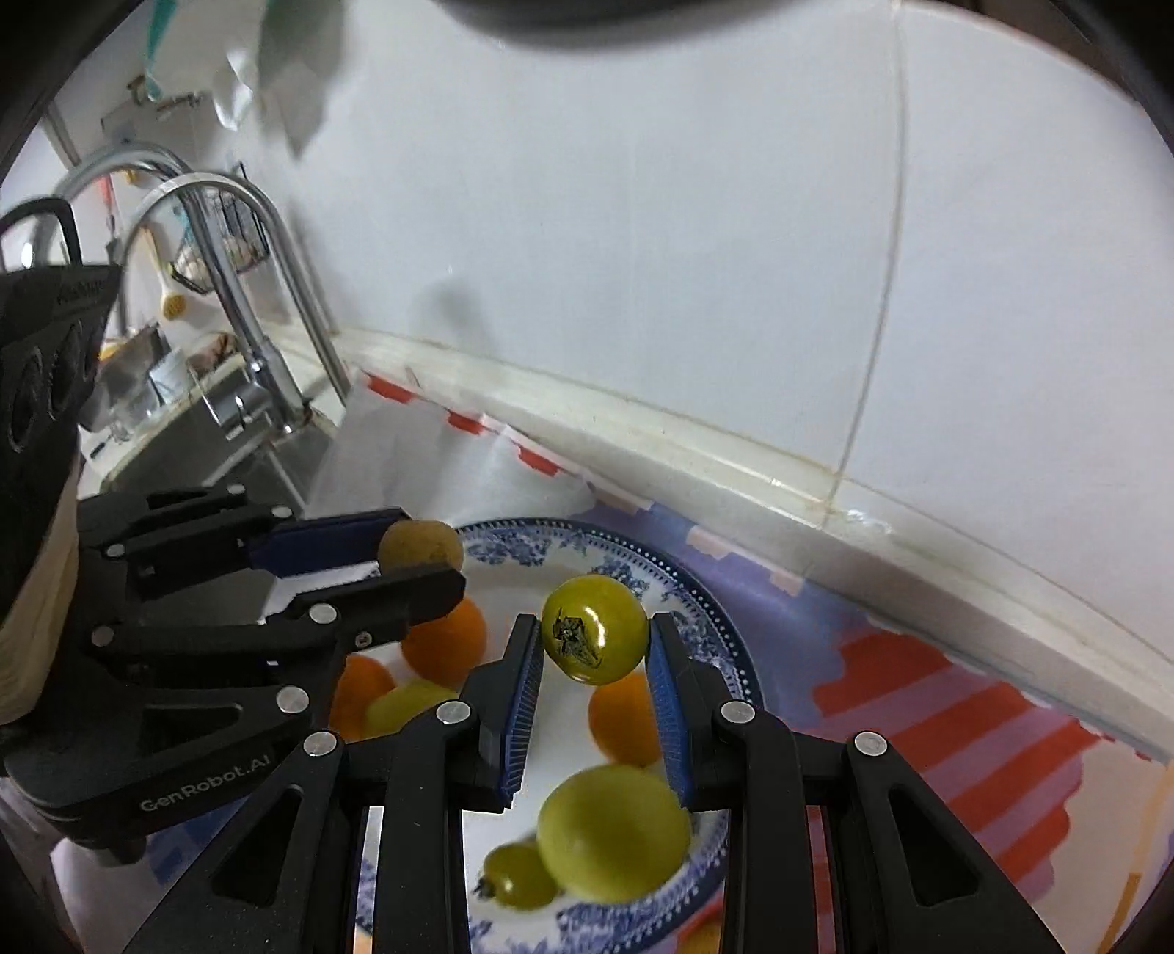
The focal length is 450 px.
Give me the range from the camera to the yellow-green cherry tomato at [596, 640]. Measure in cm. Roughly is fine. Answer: 11
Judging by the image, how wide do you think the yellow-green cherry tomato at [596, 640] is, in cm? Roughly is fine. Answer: 3
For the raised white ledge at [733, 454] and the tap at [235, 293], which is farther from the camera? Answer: tap
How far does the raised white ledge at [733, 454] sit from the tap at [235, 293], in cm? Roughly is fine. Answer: 45
